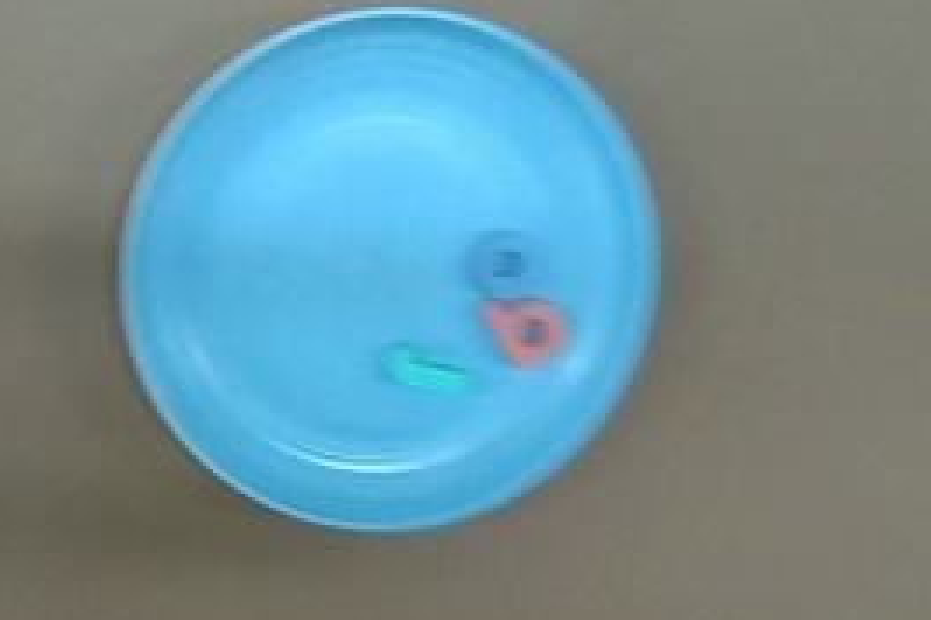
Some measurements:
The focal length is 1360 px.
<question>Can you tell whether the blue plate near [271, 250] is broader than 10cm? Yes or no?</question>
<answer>Yes.</answer>
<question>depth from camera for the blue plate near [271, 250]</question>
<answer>51.5cm or so.</answer>
